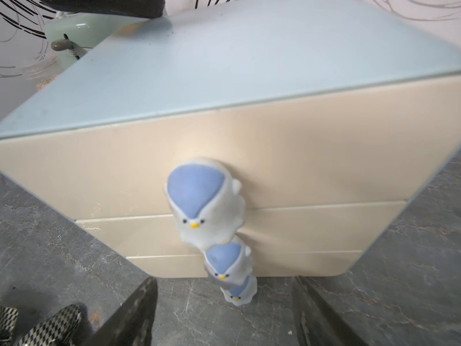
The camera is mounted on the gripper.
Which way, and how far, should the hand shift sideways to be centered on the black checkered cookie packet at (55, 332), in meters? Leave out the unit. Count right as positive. -0.145
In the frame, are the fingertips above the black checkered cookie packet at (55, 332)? yes
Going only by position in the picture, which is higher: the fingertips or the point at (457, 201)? the point at (457, 201)
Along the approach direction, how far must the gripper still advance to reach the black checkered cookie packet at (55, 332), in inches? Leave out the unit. 1.0
